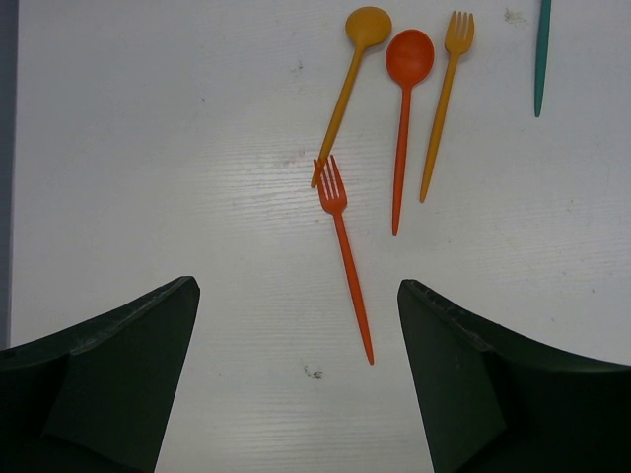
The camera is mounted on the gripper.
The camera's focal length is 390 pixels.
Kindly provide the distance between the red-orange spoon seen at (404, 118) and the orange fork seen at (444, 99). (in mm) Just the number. 37
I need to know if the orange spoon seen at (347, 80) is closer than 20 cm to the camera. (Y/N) N
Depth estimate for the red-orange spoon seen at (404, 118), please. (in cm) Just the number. 33.1
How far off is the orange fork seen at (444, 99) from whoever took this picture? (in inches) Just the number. 12.9
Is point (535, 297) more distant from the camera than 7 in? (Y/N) Y
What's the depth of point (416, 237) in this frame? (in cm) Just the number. 32.3
